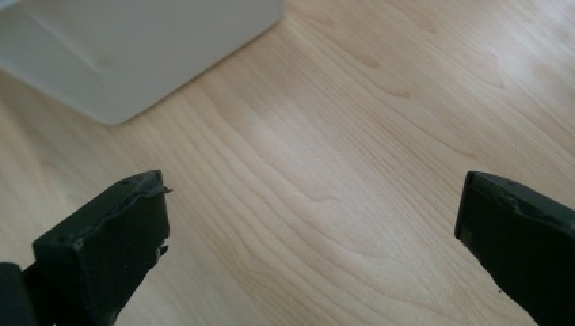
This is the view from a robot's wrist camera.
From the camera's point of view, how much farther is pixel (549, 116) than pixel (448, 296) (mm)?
Around 31 millimetres, I think.

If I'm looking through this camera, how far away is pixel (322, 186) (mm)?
Somewhere near 201 millimetres.

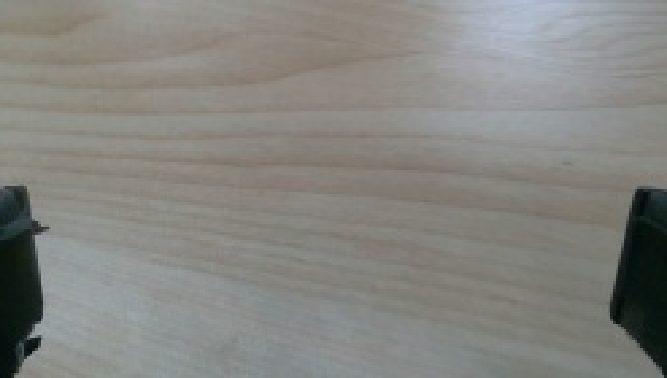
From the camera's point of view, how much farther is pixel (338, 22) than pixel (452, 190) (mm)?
Around 40 millimetres, I think.

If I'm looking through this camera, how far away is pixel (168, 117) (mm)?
Somewhere near 165 millimetres.

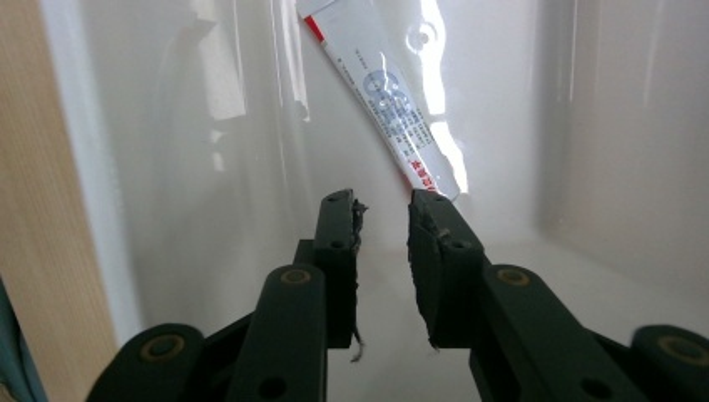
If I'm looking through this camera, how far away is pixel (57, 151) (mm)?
Somewhere near 195 millimetres.

